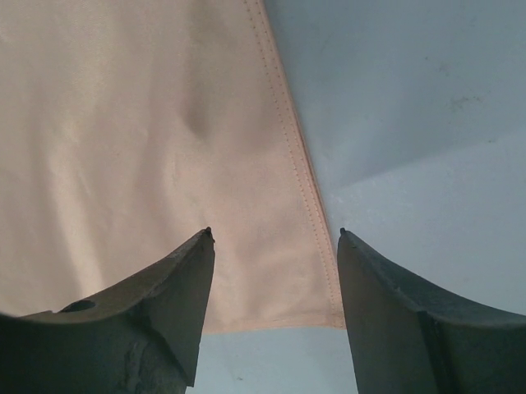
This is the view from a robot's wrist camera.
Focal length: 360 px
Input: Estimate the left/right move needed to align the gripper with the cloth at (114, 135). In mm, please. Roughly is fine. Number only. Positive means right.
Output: -81
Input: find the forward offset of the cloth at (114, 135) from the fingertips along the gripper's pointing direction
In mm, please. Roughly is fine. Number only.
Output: 55
